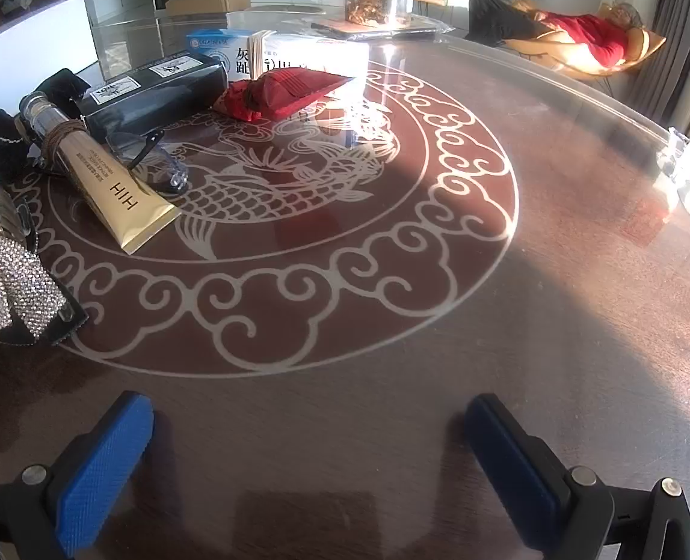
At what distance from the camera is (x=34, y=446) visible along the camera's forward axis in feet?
0.280

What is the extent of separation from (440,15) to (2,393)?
108.24 inches

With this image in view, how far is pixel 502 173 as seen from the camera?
20.2 cm

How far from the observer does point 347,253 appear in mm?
150

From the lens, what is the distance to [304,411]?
0.357 feet

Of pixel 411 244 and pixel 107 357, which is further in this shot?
pixel 411 244

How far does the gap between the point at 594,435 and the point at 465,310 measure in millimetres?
73

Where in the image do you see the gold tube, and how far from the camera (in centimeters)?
[112,188], 14.2 centimeters

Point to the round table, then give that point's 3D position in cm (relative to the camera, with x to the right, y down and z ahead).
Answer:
(480, 327), at (5.2, 1.8, 13.3)

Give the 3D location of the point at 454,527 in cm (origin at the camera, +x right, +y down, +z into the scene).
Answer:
(3.5, 7.3, 8.9)

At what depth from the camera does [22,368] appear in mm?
102

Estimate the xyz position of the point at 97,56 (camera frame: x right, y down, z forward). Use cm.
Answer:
(-30.1, -28.8, 32.4)

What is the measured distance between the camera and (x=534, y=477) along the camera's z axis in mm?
67

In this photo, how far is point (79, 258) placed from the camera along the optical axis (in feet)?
0.451

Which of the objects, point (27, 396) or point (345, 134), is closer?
point (27, 396)

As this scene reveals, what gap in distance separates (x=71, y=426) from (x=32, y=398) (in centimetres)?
2.4

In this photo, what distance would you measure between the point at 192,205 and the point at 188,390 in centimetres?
9.3

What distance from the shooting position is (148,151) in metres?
0.181

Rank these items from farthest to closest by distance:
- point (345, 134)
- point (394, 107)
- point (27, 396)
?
point (394, 107)
point (345, 134)
point (27, 396)
